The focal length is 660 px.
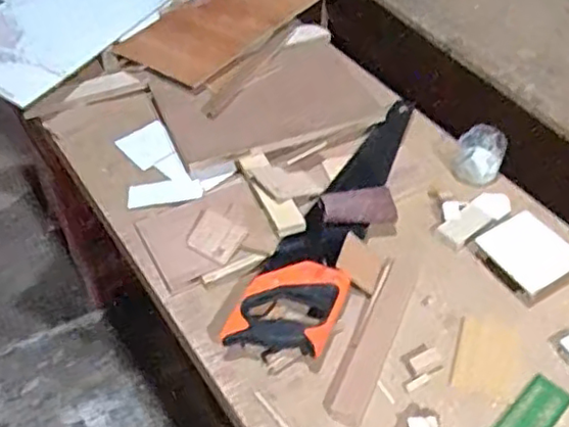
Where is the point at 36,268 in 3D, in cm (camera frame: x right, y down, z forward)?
(-67.1, 14.8, 176.8)

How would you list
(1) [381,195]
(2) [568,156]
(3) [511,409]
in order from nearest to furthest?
(3) [511,409] < (1) [381,195] < (2) [568,156]

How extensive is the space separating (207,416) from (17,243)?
75.1 centimetres

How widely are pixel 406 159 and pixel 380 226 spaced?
0.476 feet

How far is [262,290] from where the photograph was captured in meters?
0.793

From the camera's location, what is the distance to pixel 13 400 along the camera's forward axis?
1511 millimetres

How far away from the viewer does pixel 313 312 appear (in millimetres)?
813

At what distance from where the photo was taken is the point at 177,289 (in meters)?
0.832

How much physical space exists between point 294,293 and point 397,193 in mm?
229

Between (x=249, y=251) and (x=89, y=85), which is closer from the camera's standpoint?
(x=249, y=251)

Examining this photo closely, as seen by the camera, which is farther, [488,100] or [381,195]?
[488,100]

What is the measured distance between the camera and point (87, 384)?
1563mm

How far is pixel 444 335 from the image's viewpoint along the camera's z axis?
0.796 metres

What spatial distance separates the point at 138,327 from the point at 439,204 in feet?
3.310

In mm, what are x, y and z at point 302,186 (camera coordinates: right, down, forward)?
(25, -37, 908)

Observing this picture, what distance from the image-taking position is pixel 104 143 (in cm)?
105.4

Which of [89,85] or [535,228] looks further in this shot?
[89,85]

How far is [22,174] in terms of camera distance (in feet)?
6.456

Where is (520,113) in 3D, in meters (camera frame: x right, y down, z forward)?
(0.377, -0.159, 1.054)

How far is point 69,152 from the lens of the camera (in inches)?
40.83

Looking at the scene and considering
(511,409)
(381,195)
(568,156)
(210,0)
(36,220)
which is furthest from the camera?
(36,220)

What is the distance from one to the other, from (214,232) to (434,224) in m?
0.299

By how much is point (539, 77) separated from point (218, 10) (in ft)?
1.840
